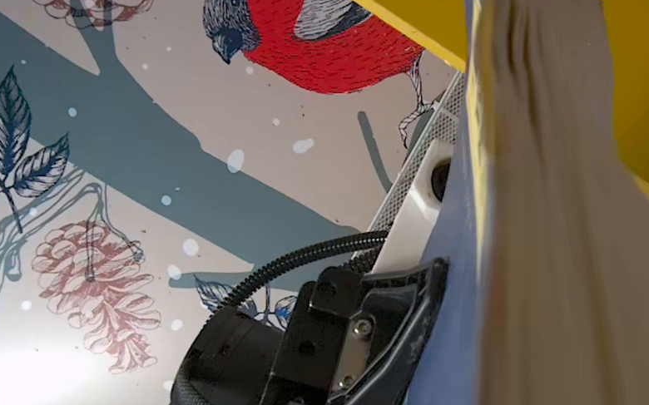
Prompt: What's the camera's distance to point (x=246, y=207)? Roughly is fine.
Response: Roughly 69 cm

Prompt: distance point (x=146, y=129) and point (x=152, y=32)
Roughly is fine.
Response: Roughly 10 cm

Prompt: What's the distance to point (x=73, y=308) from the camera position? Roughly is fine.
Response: Roughly 70 cm

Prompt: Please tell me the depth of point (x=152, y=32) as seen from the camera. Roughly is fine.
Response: Roughly 73 cm

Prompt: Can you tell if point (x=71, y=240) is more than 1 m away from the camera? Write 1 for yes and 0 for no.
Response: 0

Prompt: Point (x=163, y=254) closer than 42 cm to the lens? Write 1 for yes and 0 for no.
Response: 0

